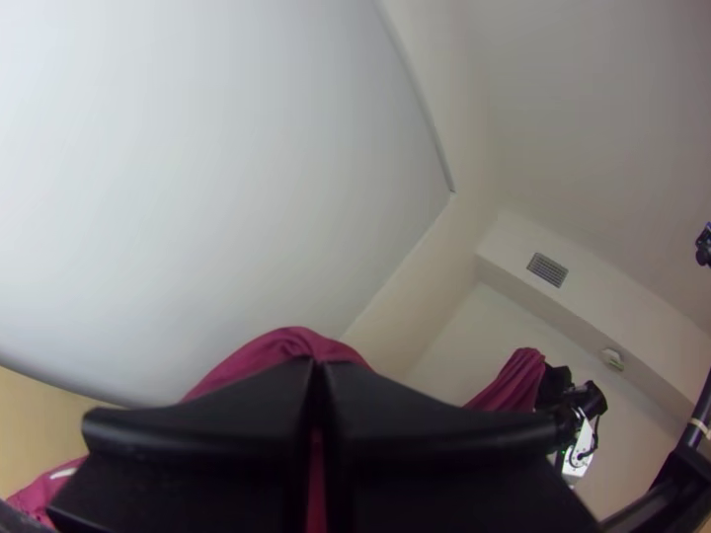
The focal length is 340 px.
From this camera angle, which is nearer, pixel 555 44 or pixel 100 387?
pixel 100 387

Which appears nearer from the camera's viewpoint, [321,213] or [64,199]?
[64,199]

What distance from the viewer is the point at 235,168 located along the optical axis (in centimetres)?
72.3

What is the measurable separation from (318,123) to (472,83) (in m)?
0.754

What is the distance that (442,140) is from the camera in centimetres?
119.7

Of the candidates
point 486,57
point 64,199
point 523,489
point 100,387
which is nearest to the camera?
point 523,489

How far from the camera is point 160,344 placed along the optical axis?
2.536ft

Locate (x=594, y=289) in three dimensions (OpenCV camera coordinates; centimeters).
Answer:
(134.4, 11.9, 155.5)

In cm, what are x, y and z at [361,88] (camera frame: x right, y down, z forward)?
(2.9, -49.6, 86.0)

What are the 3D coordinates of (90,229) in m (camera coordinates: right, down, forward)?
(-0.533, -0.080, 0.535)

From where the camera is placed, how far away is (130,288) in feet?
2.152

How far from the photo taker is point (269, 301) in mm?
985

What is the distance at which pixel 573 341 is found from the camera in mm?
1796

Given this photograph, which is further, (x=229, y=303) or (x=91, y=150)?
(x=229, y=303)

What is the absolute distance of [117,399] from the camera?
0.727 meters

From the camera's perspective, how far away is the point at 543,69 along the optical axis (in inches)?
37.83

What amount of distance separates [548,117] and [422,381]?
1687 millimetres

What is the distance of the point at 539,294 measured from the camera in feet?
5.670

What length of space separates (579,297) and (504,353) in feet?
2.046

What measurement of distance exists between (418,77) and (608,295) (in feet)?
4.995

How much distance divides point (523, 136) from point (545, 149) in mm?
117

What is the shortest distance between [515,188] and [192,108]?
5.478 ft

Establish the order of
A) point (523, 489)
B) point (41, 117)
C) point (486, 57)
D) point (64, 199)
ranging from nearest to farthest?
point (523, 489), point (41, 117), point (64, 199), point (486, 57)
